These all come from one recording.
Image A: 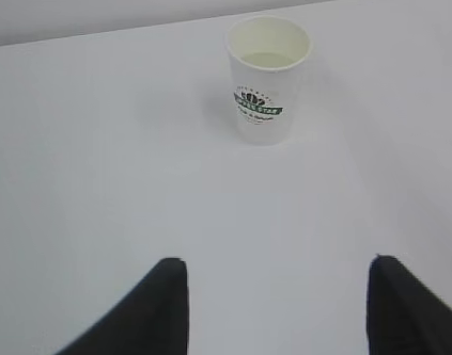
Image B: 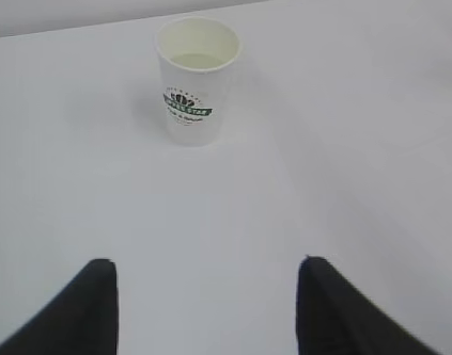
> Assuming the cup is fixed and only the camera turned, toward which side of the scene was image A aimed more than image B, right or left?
Left.
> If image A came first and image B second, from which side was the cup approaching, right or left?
Right.
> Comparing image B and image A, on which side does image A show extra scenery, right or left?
Left.
